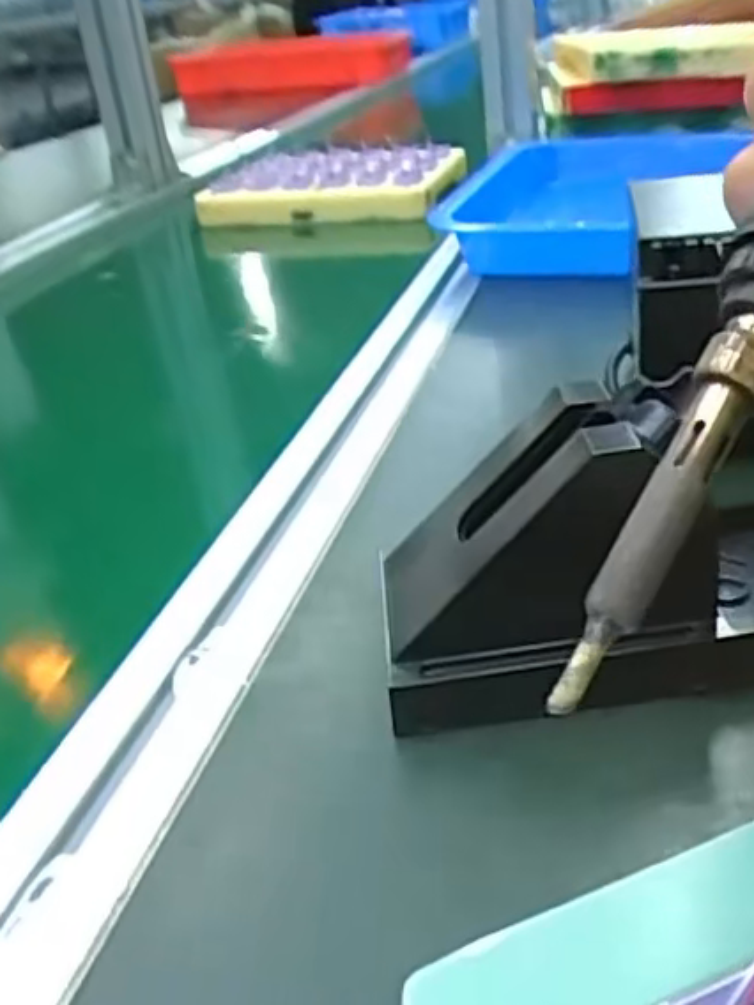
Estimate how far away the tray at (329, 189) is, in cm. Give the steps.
Edge pixels: (196, 193), (461, 179)
Real size ≈ 23.0 cm
Size in the image = √((461 - 196)² + (193 - 179)²) = 265 px
Focal length ≈ 1030 px
Distance from the camera = focal length · real size / size in the image = 1030 · 23.0 / 265 = 89.4 cm
